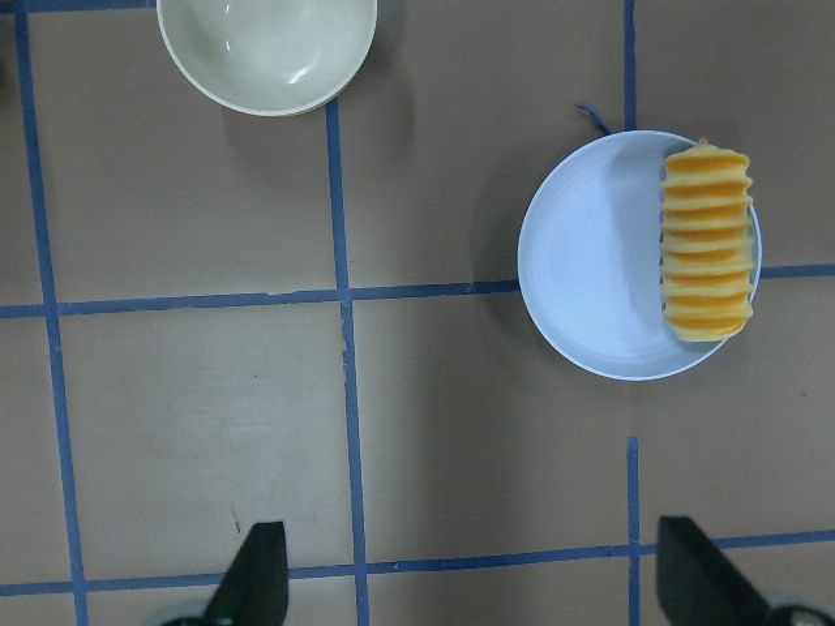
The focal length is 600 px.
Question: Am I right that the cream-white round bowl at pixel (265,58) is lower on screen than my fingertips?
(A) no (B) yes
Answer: A

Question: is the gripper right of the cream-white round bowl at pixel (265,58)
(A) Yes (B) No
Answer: A

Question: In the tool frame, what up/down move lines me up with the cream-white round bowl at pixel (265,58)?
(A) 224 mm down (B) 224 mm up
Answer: B

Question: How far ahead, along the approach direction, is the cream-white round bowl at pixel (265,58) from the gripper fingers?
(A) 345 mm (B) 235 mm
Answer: A

